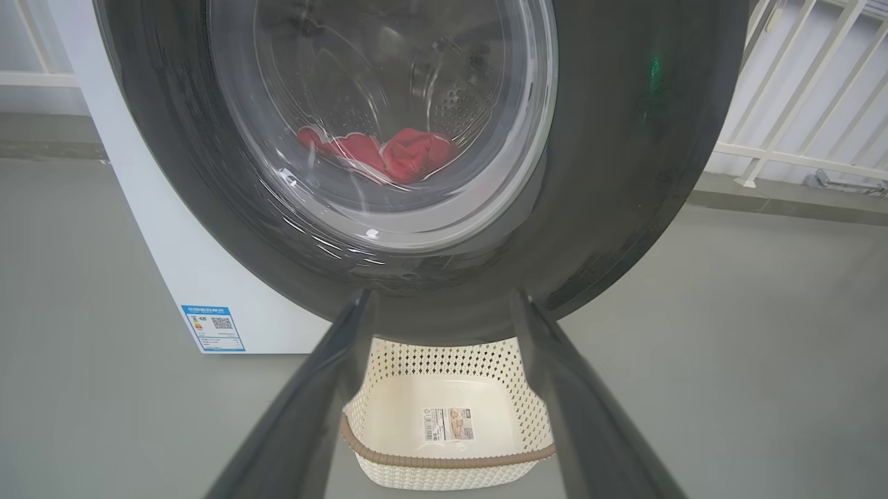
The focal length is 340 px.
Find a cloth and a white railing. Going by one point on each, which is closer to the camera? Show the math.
Cloth: pixel (399, 161), depth ≈ 47.8 cm
White railing: pixel (806, 123), depth ≈ 141.9 cm
Depths: 47.8 < 141.9
Closer to the camera: cloth
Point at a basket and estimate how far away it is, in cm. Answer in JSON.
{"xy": [445, 428], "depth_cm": 55.2}
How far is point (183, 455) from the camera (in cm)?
47.1
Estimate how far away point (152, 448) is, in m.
0.47
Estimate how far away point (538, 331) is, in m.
0.08
